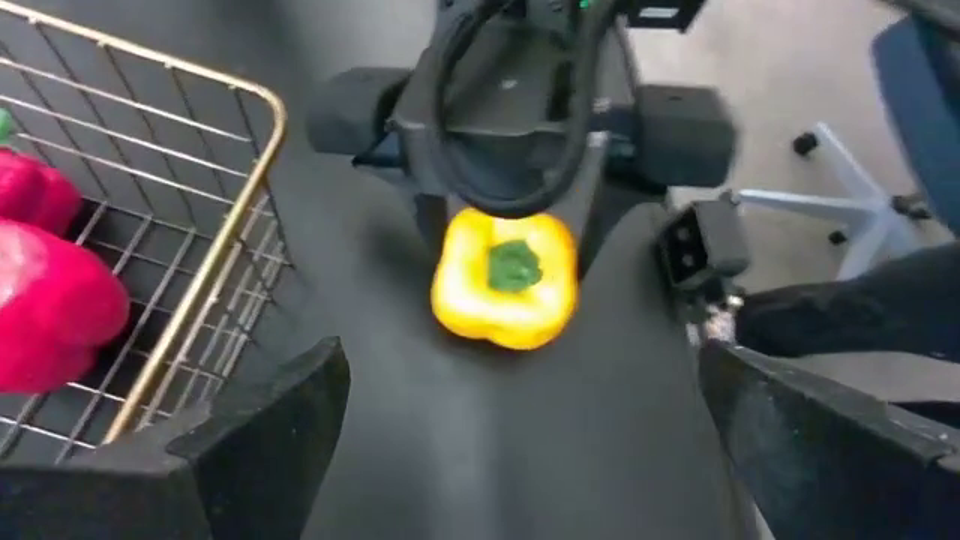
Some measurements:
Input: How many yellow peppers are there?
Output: Just one
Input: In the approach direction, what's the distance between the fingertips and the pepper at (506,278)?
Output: 12.9 cm
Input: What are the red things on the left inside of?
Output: A wire basket
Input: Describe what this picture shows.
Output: A robot gripper is over a dark table with a yellow bell pepper in front of some black robotic equipment, a wire basket holding red peppers on the left, and part of an office chair on the right.
